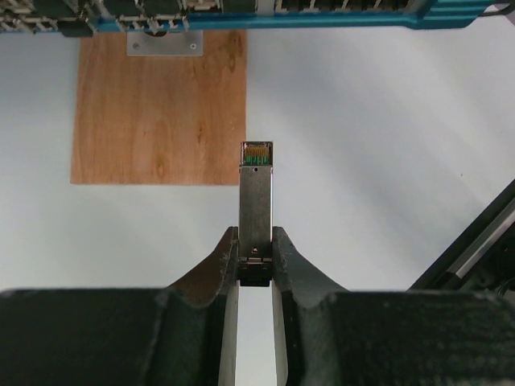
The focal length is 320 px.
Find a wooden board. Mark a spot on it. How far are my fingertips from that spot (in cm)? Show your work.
Where the fingertips would meet: at (256, 232), depth ≈ 14.9 cm
Wooden board: at (159, 120), depth ≈ 39.7 cm
Forward = object depth - fingertip depth = 39.7 - 14.9 = 24.8 cm
Right of the fingertips ≈ -12.5 cm
Down from the fingertips ≈ -11.3 cm
Straight-line distance = sqrt(forward^2 + right^2 + down^2) = sqrt(24.8^2 + (-12.5)^2 + (-11.3)^2) = 30.0 cm
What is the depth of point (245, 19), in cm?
13.5
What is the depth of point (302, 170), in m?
0.411
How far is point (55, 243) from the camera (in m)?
0.389
